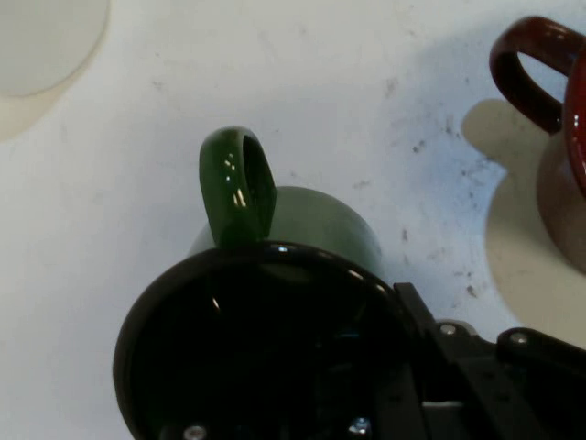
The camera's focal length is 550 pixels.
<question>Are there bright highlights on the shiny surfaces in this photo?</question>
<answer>Yes, small bright highlights show on the glossy surfaces, such as the green handle.</answer>
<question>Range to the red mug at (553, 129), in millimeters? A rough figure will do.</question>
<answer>around 222 mm</answer>
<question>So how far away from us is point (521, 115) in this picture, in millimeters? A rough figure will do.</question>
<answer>around 243 mm</answer>
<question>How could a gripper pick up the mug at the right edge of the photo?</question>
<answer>Grip it gently by its handle, which sticks out to the left, and keep it level while lifting.</answer>
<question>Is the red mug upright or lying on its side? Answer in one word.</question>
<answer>Upright</answer>
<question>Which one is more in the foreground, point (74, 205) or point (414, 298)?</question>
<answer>point (414, 298)</answer>
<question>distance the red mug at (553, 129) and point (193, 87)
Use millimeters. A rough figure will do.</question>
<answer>around 173 mm</answer>
